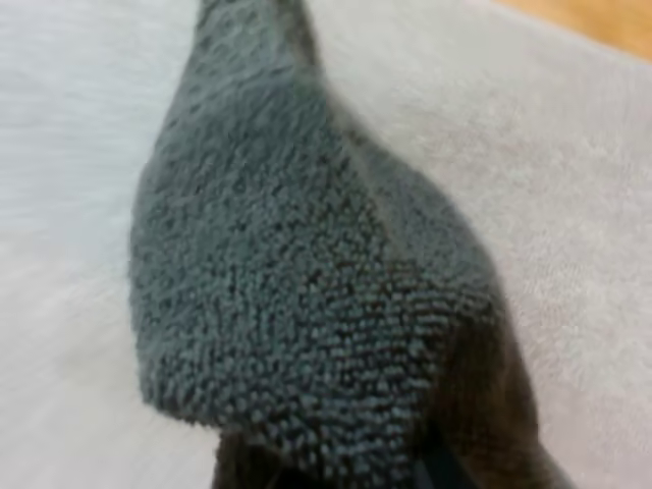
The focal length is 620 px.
Determine whether point <1, 236> is positioned at a distance of less than 10 centimeters from the camera.
Answer: nope
Which of point <633, 424> and point <17, 223> is at the greater distance from the camera? Answer in a sentence.
Answer: In terms of distance to the camera, between point <633, 424> and point <17, 223> the larger belongs to point <633, 424>.
For the log: distance between point <467, 16> and point <609, 187>? Answer in a sentence.
Answer: A string stretched from point <467, 16> to point <609, 187> would measure 11.3 centimeters.
